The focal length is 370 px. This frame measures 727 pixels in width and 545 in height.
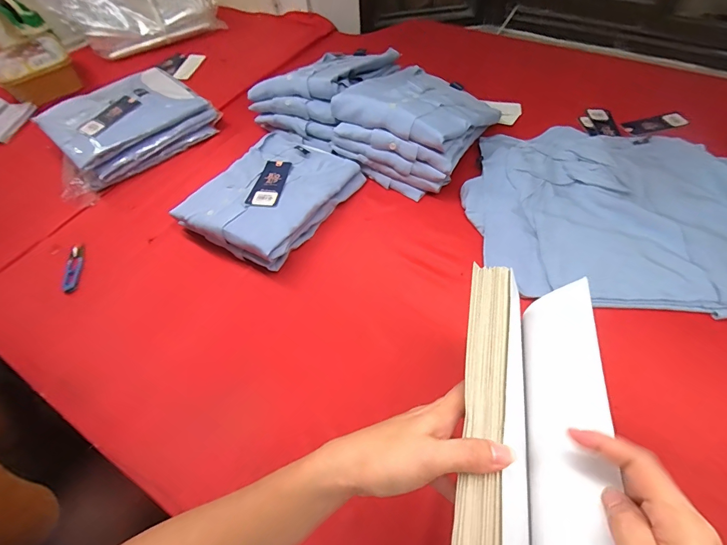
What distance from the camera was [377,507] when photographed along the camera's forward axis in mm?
400

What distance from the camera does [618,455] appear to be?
8.53 inches

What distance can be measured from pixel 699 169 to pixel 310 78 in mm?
668

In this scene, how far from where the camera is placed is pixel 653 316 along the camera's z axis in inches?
19.25

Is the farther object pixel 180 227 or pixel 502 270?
pixel 180 227

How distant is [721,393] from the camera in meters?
0.43

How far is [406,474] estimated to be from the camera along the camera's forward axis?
231mm

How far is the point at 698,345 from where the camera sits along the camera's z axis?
464 millimetres

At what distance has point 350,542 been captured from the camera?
0.39 metres

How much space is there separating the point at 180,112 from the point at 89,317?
1.430 feet

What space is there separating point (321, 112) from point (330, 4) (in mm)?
586

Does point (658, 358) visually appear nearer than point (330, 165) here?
Yes

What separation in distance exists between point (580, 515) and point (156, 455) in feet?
1.57

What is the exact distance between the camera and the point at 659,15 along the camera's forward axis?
1.04 m

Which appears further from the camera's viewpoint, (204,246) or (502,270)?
(204,246)

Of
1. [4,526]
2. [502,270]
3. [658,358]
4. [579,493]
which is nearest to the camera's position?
[579,493]

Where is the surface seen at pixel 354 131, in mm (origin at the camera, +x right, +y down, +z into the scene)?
(-13, -231, 622)

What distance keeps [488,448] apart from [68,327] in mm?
624

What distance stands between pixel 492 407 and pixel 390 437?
0.250ft

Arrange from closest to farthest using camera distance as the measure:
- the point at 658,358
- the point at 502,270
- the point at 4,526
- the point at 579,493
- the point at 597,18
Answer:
the point at 579,493 < the point at 502,270 < the point at 658,358 < the point at 4,526 < the point at 597,18

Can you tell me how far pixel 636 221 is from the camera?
0.56 meters

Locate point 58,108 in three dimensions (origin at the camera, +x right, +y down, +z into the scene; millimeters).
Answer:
(-605, -326, 773)

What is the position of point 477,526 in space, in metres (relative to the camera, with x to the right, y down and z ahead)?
(0.070, 0.157, 0.221)
